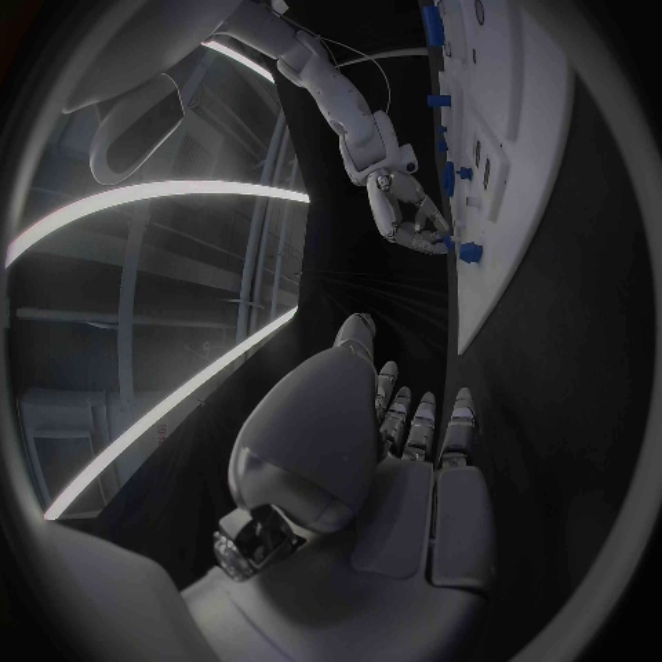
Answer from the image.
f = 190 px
How far back from the lens is the spot at pixel x=188, y=277? No need to be exact. Answer: It's roughly 167cm from the lens.
How much distance lies between the spot at pixel x=494, y=295 and the spot at pixel x=197, y=379, point to point? No need to be exact. Answer: They're about 168cm apart.
the spot at pixel x=197, y=379 further than 70cm from cam Answer: yes
Could you estimate how far the spot at pixel x=494, y=295 is from the camera? No need to be exact. Answer: Around 10cm.
